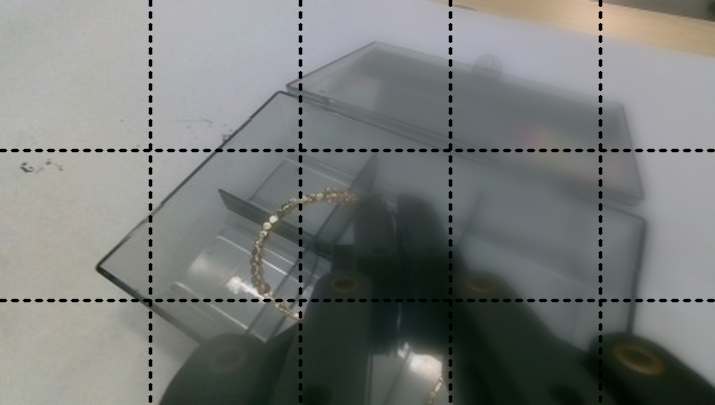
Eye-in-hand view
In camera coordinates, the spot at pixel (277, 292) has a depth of 175 millimetres.
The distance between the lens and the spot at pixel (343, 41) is 304 millimetres.
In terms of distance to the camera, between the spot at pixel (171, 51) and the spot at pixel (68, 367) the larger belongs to the spot at pixel (171, 51).
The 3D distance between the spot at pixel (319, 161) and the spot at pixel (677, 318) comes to 194 millimetres.
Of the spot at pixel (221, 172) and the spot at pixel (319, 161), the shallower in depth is the spot at pixel (221, 172).
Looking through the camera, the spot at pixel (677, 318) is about 165 millimetres away.
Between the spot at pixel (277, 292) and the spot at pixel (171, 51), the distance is 250 millimetres.
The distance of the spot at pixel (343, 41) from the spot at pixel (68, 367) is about 277 millimetres.
